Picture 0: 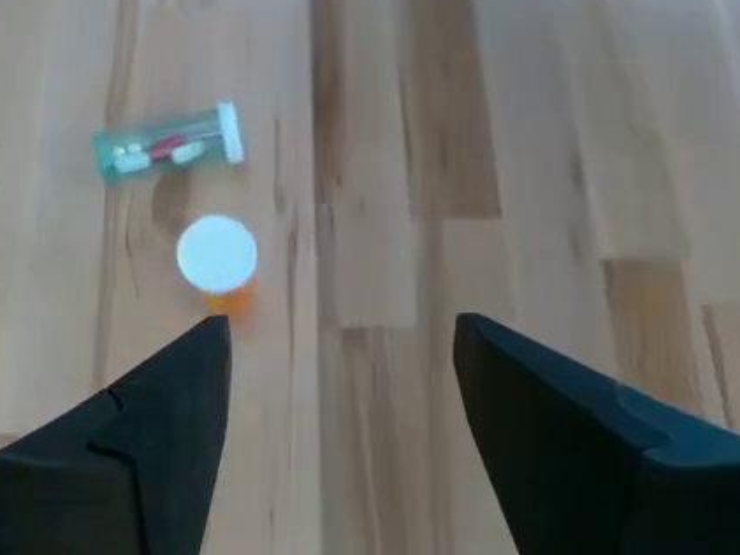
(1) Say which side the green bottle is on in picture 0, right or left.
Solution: Left.
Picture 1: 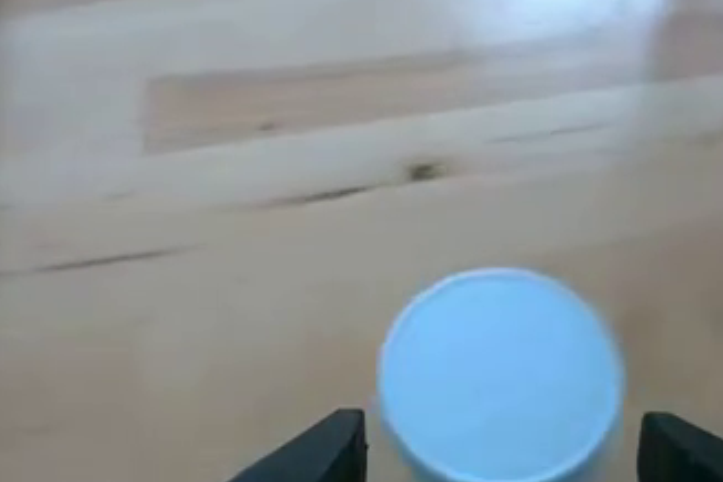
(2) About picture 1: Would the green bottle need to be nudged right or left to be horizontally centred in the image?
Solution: Left.
